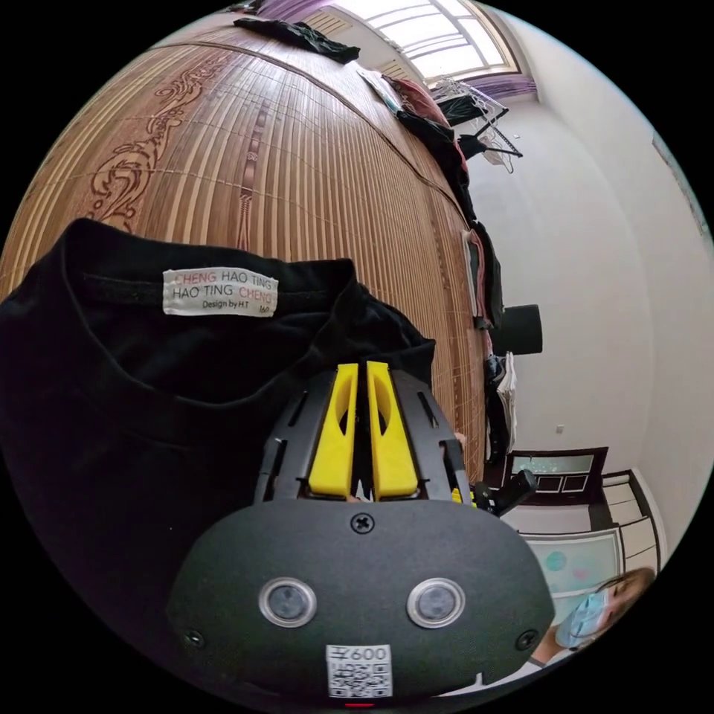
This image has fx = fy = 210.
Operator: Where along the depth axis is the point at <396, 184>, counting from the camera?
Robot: The point at <396, 184> sits about 369mm away.
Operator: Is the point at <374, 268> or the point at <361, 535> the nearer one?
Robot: That's the point at <361, 535>.
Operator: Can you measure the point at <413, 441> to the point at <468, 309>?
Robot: About 719mm apart.
